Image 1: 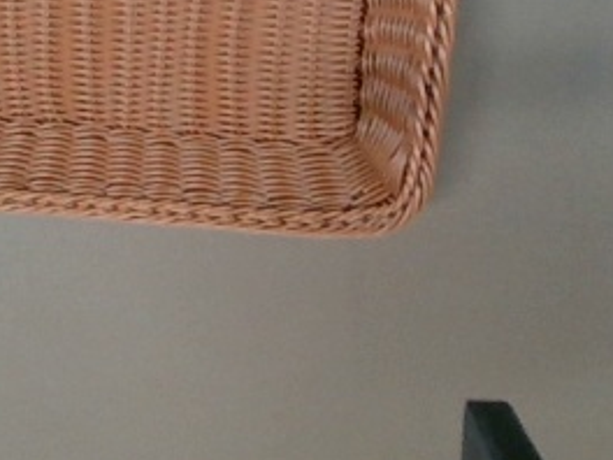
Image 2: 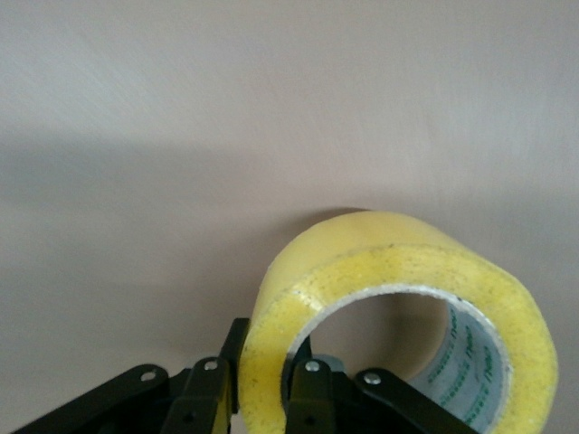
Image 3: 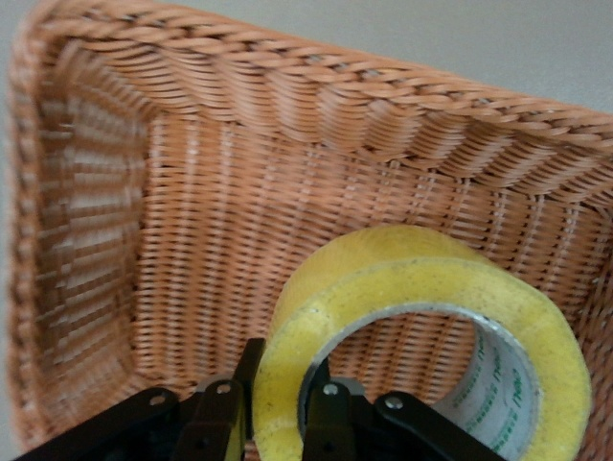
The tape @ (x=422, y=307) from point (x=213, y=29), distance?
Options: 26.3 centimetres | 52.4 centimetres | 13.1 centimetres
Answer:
13.1 centimetres
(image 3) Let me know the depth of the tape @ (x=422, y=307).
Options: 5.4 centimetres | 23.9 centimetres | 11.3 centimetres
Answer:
11.3 centimetres
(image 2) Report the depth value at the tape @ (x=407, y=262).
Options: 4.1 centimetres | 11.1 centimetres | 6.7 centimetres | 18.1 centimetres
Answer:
11.1 centimetres
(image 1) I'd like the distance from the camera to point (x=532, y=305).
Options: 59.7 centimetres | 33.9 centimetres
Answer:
59.7 centimetres
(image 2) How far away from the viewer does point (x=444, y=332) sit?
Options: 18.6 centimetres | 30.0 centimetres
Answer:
18.6 centimetres
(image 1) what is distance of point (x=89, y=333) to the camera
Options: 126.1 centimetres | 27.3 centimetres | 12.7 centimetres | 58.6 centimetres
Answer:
58.6 centimetres
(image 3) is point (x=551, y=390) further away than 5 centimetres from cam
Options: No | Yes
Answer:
Yes
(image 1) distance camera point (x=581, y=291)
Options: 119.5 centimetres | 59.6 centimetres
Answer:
59.6 centimetres
